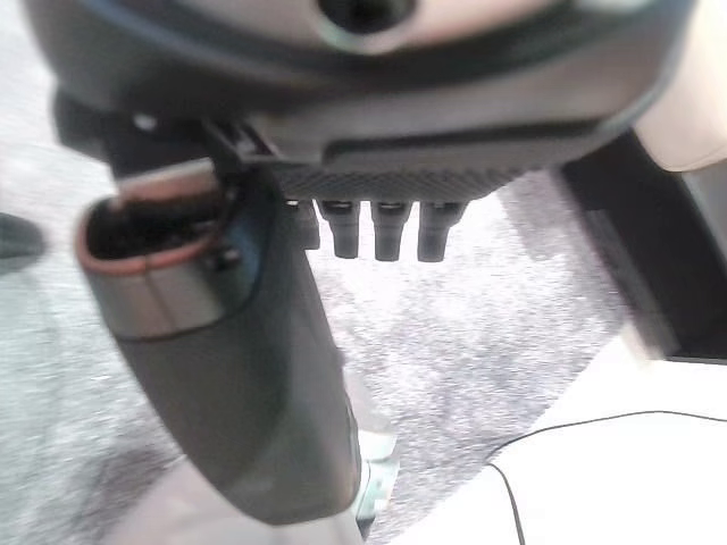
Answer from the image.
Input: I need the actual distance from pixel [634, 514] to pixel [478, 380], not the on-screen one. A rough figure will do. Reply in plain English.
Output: I'd say 429 millimeters.
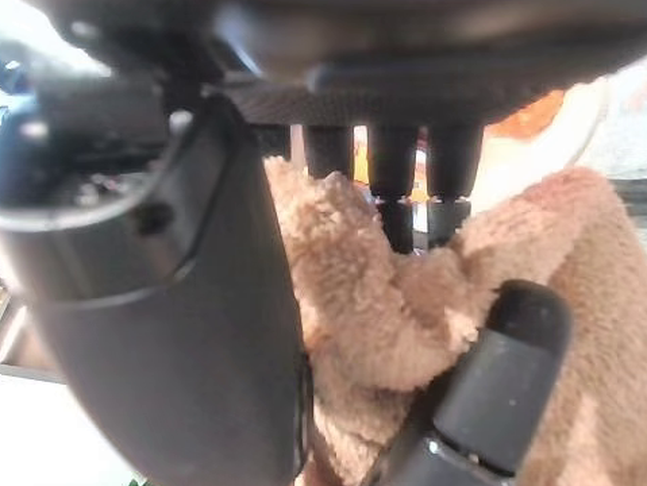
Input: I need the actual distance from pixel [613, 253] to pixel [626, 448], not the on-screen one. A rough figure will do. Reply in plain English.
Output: I'd say 46 millimeters.
